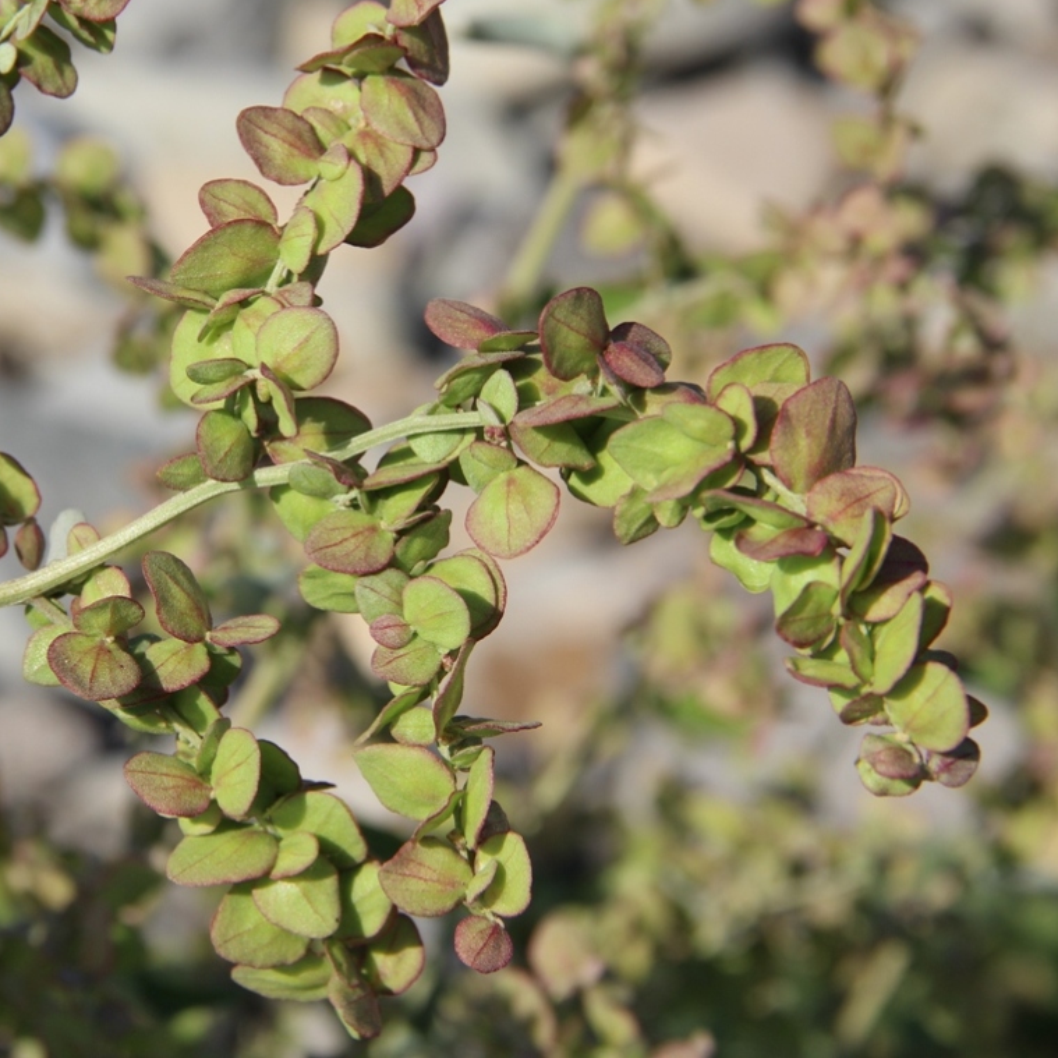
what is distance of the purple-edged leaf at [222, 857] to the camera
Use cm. ~21.2 centimeters
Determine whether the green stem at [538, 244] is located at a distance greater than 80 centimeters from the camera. nope
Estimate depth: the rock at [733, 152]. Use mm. ~988 millimeters
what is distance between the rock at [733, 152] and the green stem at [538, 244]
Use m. ~0.666 meters
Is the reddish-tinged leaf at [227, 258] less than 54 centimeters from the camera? yep
